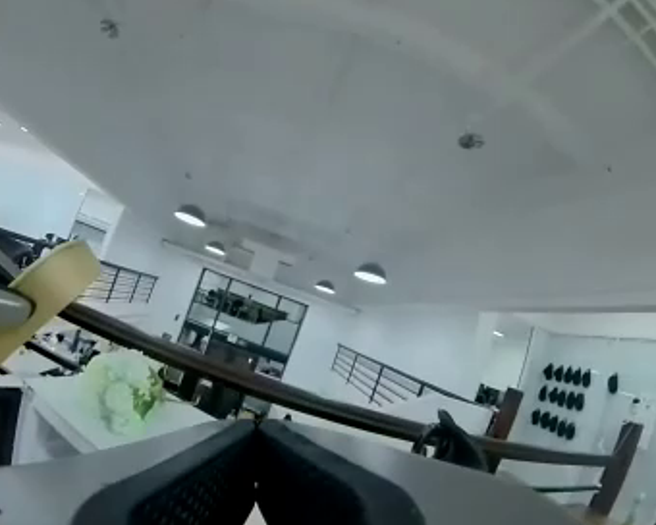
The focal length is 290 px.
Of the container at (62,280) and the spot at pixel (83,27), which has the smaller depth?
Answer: the container at (62,280)
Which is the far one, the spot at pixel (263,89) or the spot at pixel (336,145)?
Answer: the spot at pixel (336,145)
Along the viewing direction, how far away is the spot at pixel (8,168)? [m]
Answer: 4.02 m
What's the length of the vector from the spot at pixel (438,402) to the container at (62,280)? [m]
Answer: 3.44 m
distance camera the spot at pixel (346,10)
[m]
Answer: 1.98 m
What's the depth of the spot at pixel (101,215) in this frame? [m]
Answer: 5.15 m
